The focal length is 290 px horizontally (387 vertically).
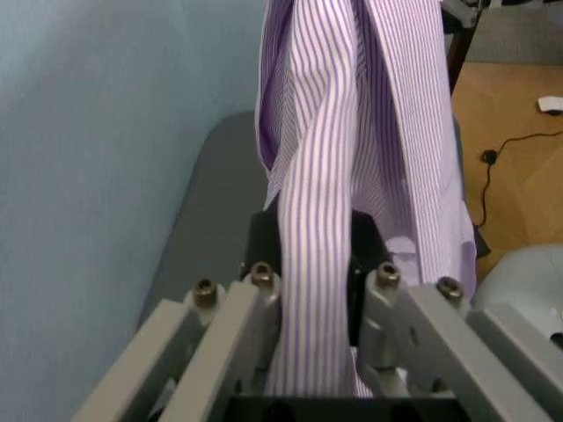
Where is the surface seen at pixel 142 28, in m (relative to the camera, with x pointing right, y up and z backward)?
(-0.257, 0.264, -0.534)

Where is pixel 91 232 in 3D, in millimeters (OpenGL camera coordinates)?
(-305, -22, -459)

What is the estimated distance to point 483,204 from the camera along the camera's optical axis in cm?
102.4

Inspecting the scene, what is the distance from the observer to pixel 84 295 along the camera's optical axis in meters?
0.454

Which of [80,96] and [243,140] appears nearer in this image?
[80,96]

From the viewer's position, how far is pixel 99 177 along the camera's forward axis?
46.9 cm

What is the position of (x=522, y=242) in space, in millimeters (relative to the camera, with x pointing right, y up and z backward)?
(821, -71, -949)

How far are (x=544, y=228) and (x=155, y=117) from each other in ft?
4.045

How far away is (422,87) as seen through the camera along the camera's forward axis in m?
0.137

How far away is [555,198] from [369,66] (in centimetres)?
127.8

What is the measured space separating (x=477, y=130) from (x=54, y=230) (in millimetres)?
1405

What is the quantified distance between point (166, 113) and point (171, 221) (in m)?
0.182

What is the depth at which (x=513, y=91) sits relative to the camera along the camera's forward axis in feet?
4.077

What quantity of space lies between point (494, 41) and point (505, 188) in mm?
709

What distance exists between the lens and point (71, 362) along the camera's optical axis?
443mm

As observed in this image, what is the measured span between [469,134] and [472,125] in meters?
0.052

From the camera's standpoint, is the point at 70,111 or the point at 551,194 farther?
the point at 551,194

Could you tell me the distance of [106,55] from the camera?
468mm

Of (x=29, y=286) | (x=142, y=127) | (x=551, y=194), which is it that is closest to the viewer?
(x=29, y=286)

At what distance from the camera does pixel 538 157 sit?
108.2cm

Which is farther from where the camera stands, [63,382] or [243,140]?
[243,140]

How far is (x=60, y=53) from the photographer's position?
1.320 ft

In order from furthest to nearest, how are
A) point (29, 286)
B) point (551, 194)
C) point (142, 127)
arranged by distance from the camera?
point (551, 194) > point (142, 127) > point (29, 286)
